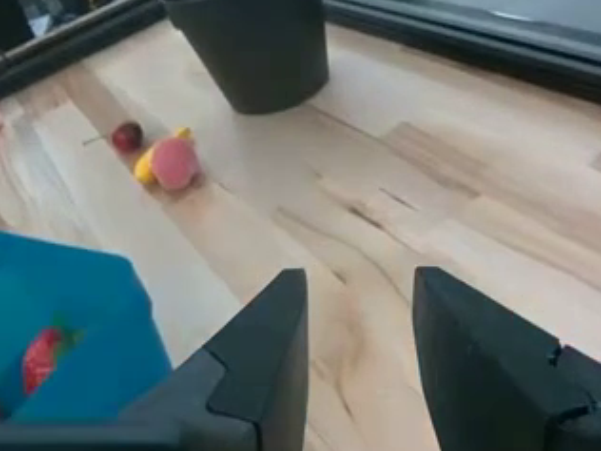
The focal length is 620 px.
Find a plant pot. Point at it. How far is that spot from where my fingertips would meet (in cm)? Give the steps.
Where the fingertips would meet: at (362, 288), depth ≈ 10.9 cm
Plant pot: at (248, 18), depth ≈ 40.8 cm
Forward = object depth - fingertip depth = 40.8 - 10.9 = 29.9 cm
Right of the fingertips ≈ -4.7 cm
Down from the fingertips ≈ -12.8 cm
Distance = sqrt(forward^2 + right^2 + down^2) = sqrt(29.9^2 + (-4.7)^2 + (-12.8)^2) = 32.9 cm
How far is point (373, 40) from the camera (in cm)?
51.2
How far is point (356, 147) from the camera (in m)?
0.394
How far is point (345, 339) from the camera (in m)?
0.273
